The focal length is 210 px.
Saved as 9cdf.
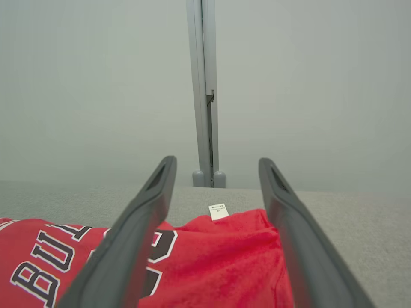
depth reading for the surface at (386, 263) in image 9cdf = 221 mm
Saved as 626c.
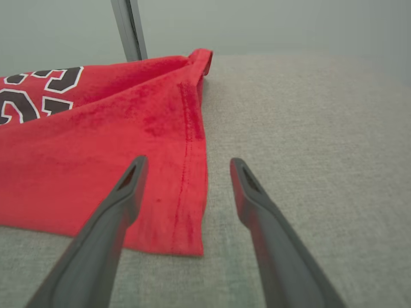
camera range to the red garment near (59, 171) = 148 mm
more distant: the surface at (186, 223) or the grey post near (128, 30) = the grey post near (128, 30)
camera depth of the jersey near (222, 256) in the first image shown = 215 mm
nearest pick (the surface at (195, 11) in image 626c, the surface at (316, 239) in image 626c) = the surface at (316, 239) in image 626c
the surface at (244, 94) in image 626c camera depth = 237 mm
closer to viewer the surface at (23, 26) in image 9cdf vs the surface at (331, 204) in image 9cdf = the surface at (331, 204) in image 9cdf
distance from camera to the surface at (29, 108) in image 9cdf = 708 mm
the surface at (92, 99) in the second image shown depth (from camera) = 193 mm
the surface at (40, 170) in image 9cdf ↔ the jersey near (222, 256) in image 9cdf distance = 891 mm
